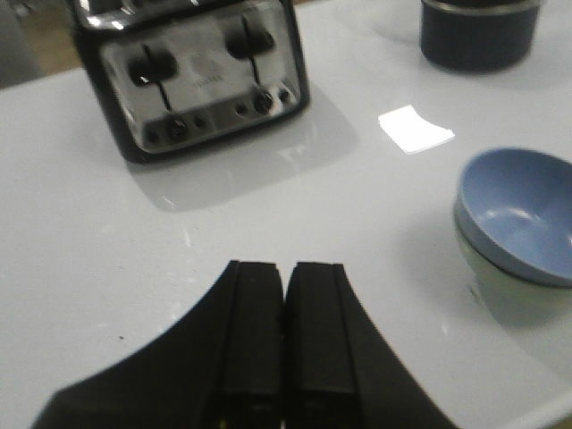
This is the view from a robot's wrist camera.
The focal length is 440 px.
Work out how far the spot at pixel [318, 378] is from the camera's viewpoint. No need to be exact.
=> 7 cm
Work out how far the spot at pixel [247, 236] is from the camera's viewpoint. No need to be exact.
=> 46 cm
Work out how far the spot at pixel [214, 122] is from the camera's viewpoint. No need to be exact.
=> 55 cm
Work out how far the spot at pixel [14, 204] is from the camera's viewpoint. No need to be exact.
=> 56 cm
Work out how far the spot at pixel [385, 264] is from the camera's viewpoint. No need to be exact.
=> 41 cm
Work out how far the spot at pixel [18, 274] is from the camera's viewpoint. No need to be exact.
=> 47 cm
